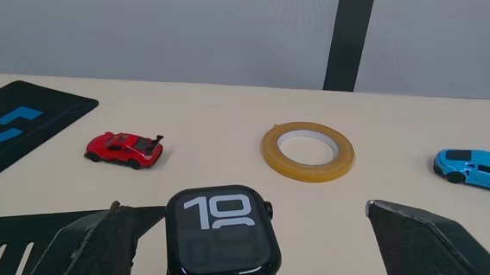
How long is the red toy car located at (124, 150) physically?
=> 10.0 cm.
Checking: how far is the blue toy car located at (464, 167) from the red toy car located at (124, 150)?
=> 39.8 cm.
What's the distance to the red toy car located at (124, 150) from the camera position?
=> 42.7 cm.
